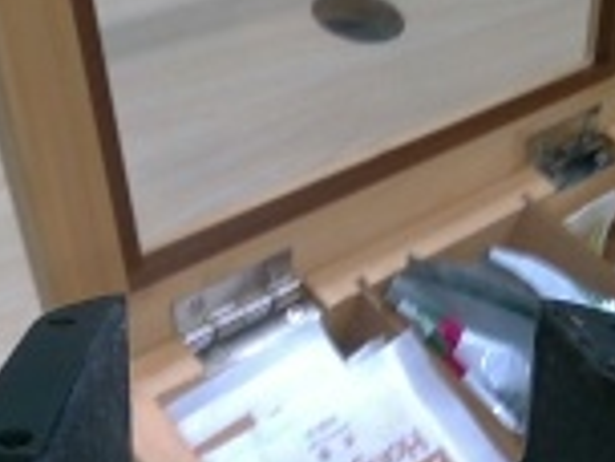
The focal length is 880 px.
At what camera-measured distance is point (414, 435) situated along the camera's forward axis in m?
0.215

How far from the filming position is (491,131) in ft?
0.908

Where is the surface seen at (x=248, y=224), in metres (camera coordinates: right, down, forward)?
(-0.015, -0.001, 0.228)

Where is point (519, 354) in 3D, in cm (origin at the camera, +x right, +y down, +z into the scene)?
(5.5, 3.3, 23.2)

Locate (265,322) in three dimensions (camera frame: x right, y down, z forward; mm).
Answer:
(-11, 24, 227)

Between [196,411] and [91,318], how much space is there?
11.8cm

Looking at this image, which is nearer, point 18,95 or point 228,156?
point 18,95

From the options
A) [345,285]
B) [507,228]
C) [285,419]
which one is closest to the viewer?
[285,419]

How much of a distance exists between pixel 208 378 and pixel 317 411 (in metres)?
0.028

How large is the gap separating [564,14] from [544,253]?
0.082 m

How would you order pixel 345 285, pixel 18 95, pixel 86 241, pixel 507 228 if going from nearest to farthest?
pixel 18 95 < pixel 86 241 < pixel 345 285 < pixel 507 228

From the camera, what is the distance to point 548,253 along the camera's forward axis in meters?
0.270

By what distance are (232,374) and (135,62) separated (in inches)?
3.08

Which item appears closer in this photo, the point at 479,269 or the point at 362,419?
the point at 362,419

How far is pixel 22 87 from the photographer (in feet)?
0.560

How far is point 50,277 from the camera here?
7.52 inches

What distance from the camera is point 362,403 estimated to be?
0.717 feet

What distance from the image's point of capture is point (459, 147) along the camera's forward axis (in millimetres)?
269

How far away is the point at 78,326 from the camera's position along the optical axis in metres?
0.094

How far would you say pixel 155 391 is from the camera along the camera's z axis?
20.4 cm

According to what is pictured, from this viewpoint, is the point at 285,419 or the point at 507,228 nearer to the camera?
the point at 285,419

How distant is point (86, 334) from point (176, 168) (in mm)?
125

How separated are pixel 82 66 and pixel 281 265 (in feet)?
0.261
